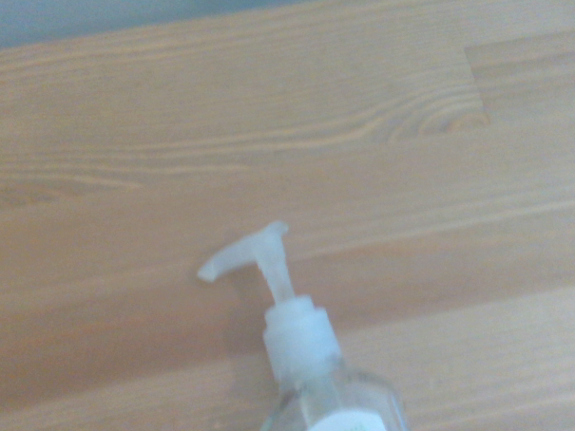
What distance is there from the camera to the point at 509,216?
0.833ft

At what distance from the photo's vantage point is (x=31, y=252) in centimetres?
24.7

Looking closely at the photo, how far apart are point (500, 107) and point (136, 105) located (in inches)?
6.71

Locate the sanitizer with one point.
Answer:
[316, 390]

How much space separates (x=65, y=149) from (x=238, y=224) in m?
0.088

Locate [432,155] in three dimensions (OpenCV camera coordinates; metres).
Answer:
(0.066, -0.028, 0.264)

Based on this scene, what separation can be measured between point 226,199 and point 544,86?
16.0 cm

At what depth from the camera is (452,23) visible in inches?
11.37

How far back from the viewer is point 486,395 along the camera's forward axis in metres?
0.230

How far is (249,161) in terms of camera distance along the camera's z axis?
0.262 m

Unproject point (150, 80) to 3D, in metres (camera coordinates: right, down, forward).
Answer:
(-0.065, -0.065, 0.277)

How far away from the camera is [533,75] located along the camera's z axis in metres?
0.279

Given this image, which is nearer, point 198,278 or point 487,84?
point 198,278

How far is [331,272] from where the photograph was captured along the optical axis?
24.5 cm

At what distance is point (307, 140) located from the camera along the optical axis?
266 mm

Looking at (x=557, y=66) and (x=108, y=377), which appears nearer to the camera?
(x=108, y=377)

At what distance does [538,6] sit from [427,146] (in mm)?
99
